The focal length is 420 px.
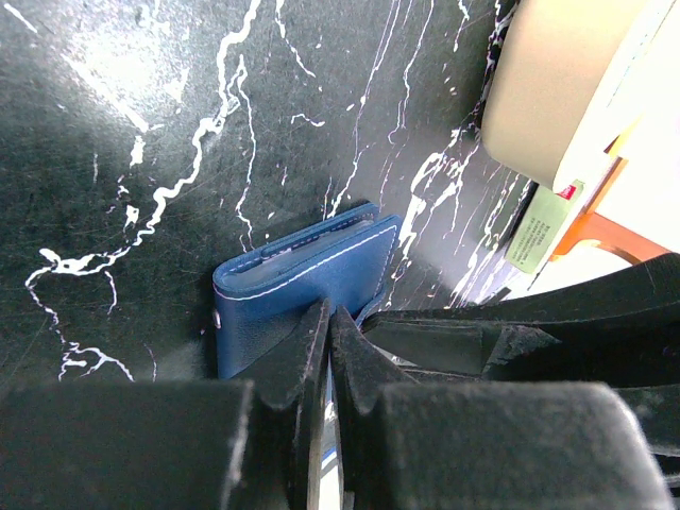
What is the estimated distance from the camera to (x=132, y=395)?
3.4 cm

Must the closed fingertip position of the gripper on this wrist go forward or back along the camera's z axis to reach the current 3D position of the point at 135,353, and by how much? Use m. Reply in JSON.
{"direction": "back", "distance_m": 0.032}

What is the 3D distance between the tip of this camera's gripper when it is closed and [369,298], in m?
0.030

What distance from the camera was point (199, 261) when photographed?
0.376ft

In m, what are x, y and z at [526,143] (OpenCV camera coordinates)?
(0.082, -0.048, 0.174)

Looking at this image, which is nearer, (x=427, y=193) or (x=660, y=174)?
(x=427, y=193)

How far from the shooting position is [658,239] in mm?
569

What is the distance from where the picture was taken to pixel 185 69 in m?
0.082

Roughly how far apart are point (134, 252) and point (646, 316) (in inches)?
6.51

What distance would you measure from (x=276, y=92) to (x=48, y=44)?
0.160ft

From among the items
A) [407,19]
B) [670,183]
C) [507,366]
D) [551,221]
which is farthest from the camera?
[670,183]

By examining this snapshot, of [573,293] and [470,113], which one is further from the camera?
[470,113]

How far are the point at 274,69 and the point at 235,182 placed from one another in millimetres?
29

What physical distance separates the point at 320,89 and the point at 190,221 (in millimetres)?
49

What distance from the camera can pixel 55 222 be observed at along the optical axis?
0.080 metres

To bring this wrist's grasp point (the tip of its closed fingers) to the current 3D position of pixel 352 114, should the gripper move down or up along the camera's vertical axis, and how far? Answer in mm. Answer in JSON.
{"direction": "up", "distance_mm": 62}

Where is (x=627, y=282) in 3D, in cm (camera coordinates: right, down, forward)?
(11.0, 0.9, 15.4)

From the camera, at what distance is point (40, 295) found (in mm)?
86

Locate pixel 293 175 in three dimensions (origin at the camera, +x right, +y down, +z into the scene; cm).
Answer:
(-1.1, -2.4, 12.3)

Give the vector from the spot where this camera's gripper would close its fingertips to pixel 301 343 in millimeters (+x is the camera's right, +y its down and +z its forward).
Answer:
(-6, 2, -46)

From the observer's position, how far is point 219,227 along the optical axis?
0.372ft

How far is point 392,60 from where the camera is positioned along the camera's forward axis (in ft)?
0.411

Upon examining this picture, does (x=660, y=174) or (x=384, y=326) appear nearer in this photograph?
(x=384, y=326)

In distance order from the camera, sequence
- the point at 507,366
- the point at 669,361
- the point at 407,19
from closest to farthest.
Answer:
the point at 407,19 → the point at 669,361 → the point at 507,366

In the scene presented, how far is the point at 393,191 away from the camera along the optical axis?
6.85 inches

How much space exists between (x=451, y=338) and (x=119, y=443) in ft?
0.505

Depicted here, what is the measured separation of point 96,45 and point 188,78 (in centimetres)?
1.8
